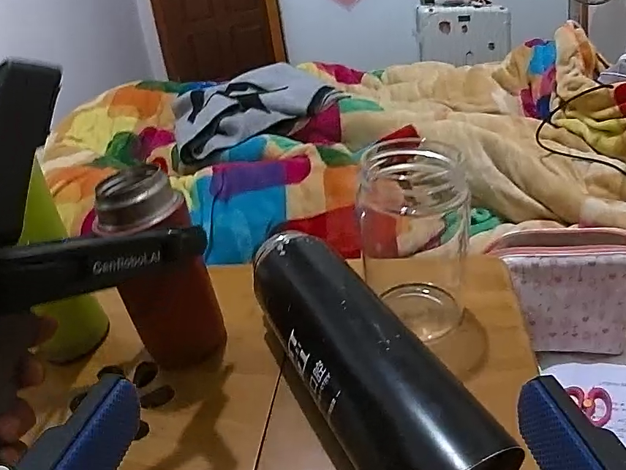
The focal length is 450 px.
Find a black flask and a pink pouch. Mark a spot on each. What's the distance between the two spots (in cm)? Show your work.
Black flask: pixel (379, 383), depth ~ 19.0 cm
Pink pouch: pixel (577, 288), depth ~ 43.2 cm
Offset in the image plane ~ 24.9 cm
Depth offset = 43.2 - 19.0 = 24.2 cm
Distance = sqrt(offset in the image plane**2 + depth offset**2) = sqrt(24.9**2 + 24.2**2) = 34.7 cm
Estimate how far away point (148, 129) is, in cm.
105.8
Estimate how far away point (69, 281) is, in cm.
15.9
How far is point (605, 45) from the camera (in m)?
1.671
